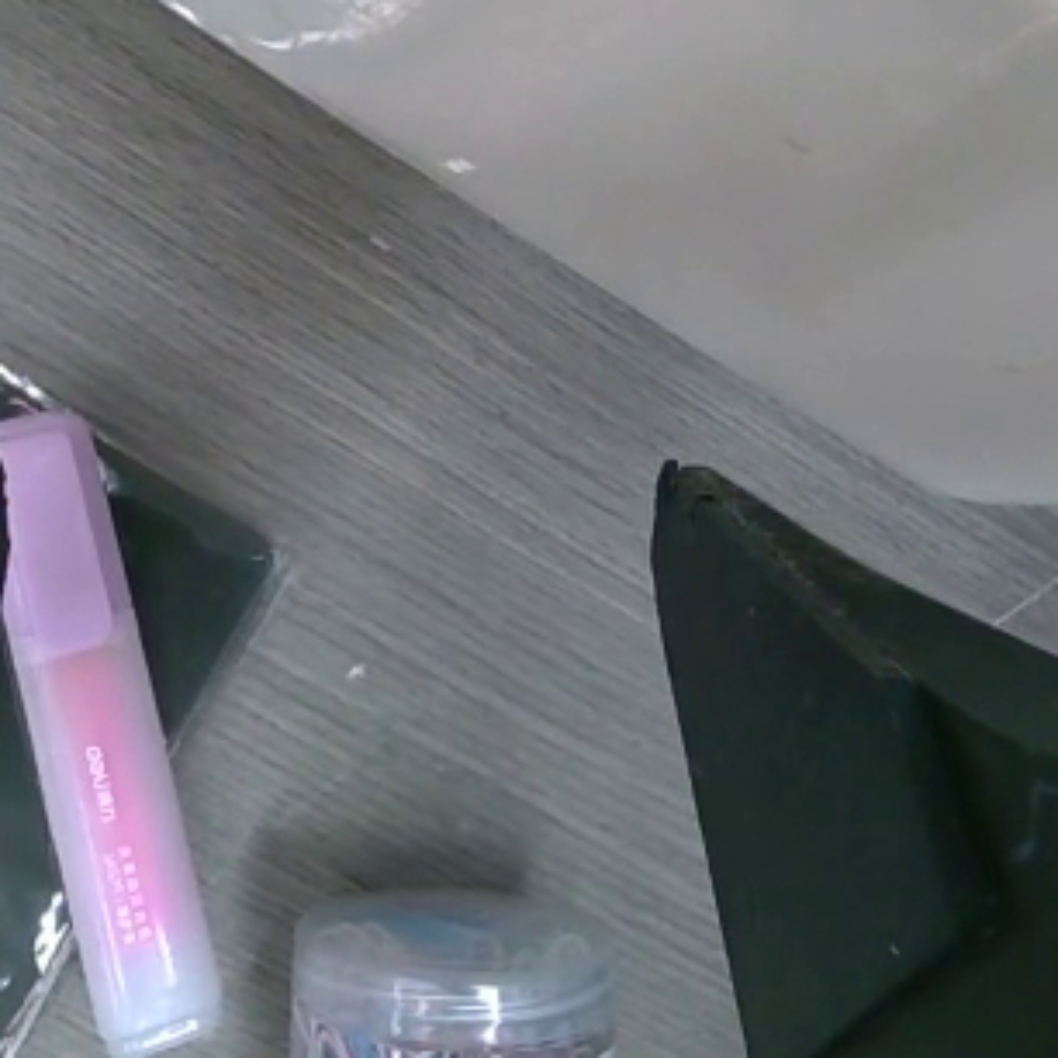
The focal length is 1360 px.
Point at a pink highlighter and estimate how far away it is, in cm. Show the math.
Position in the image: (74, 627)
Endpoints: (24, 420), (167, 1047)
Apparent span = sqrt((167 - 24)^2 + (1047 - 420)^2) = 643 px
True span: about 11.6 cm
Distance = focal length * true span / apparent span = 1360 * 11.6 / 643 = 24.5 cm
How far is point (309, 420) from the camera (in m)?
0.286
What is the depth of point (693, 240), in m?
0.121
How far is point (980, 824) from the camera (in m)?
0.073
